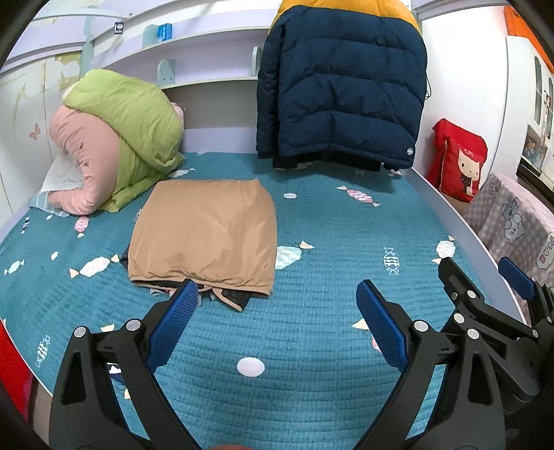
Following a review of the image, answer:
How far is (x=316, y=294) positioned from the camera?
0.404 meters

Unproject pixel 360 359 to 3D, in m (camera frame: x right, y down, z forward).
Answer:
(0.142, 0.232, 0.287)

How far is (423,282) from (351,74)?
0.642 metres

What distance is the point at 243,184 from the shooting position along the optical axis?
1.578ft

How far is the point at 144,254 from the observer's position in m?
0.375

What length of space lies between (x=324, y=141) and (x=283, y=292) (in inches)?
20.71

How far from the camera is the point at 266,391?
0.247 metres

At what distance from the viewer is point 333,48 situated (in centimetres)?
48.1

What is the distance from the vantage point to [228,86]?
846mm

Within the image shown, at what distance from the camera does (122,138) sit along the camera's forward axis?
551 millimetres

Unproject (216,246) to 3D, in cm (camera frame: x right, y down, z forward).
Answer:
(-11.2, 4.4, 38.0)

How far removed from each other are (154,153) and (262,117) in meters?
0.411

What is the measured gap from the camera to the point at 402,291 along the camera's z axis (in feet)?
1.300

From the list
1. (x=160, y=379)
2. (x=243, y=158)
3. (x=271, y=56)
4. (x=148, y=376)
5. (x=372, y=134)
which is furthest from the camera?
(x=243, y=158)

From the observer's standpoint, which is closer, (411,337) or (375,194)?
(411,337)

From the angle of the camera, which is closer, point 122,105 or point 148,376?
point 148,376

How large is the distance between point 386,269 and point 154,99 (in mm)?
977
